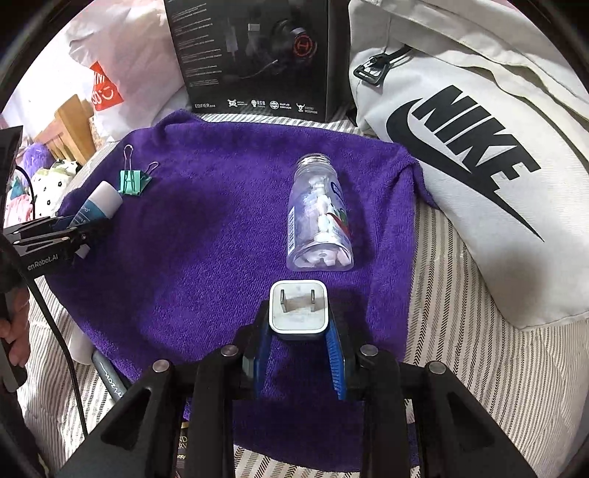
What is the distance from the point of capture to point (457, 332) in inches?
4.64

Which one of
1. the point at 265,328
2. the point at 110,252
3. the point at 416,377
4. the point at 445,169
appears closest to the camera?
the point at 416,377

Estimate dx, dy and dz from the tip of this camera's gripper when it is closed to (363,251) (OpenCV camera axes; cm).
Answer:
(4.1, -3.5, 1.4)

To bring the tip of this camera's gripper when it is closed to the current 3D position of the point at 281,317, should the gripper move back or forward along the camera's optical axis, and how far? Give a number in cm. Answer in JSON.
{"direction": "back", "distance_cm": 2.7}

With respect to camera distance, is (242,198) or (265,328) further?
(242,198)

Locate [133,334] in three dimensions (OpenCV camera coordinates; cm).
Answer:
(-11.7, 6.0, 12.0)

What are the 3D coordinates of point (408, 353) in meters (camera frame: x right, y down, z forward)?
(0.066, 0.063, 0.116)

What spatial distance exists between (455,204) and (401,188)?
4.4 cm

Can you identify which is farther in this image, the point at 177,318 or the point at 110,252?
the point at 110,252

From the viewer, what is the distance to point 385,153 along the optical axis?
15.0 centimetres

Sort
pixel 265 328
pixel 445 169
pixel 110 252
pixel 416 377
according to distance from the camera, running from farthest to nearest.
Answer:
pixel 110 252 → pixel 445 169 → pixel 265 328 → pixel 416 377

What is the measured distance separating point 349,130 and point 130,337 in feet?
0.952

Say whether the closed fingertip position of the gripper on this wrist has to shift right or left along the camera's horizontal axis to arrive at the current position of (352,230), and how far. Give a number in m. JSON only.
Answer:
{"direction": "right", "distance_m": 0.035}

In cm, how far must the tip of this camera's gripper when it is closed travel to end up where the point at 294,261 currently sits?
3.0

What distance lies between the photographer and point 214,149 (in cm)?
19.8

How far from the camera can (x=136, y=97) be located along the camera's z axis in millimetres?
200

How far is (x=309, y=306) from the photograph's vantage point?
10.5 centimetres

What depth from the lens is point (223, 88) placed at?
0.229 m

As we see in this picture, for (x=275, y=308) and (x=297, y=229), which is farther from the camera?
(x=297, y=229)

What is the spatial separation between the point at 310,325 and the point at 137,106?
1.183ft

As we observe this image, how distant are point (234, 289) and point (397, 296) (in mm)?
95

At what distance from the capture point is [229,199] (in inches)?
6.80

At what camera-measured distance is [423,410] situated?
0.052 m

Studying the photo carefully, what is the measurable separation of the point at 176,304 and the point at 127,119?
1.020 ft

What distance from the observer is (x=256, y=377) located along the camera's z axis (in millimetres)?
69

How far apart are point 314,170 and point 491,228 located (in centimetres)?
12.5

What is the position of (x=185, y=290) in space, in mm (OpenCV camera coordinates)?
(-76, 27, 136)
